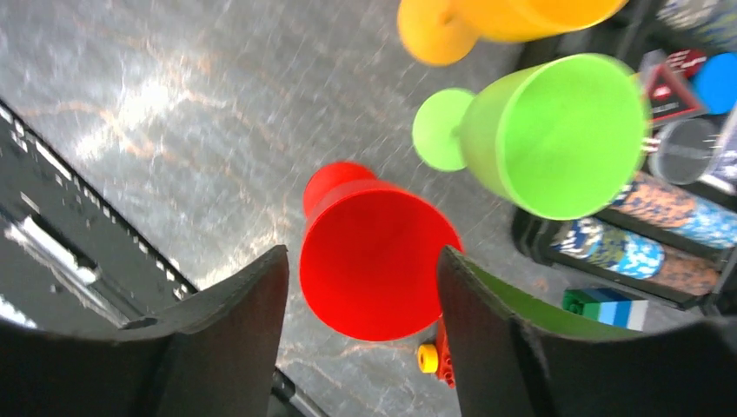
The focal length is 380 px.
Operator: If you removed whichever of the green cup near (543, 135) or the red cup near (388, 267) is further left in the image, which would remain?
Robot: The green cup
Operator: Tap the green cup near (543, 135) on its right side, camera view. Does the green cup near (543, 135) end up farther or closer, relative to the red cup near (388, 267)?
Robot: Closer
